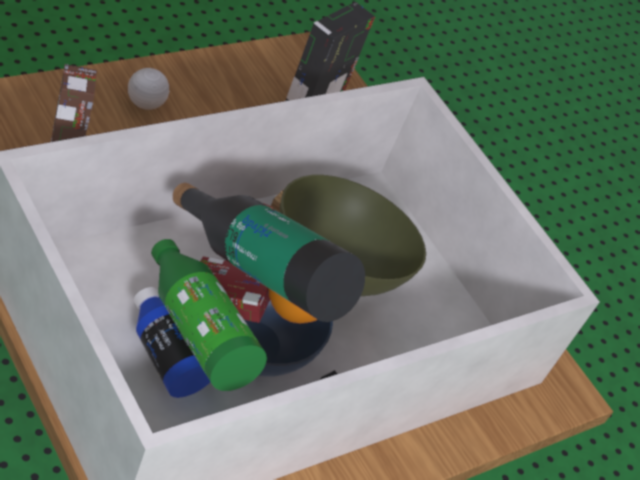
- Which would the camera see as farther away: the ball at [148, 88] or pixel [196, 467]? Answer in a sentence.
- That's the ball at [148, 88].
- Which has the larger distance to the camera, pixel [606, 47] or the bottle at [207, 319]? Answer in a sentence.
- The farther one is pixel [606, 47].
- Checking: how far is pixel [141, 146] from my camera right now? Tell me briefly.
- Somewhere near 1.46 m.
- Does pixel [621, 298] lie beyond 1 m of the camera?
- Yep.
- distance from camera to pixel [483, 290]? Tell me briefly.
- Close to 1.64 m.
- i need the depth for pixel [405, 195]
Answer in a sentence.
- That's 1.74 m.
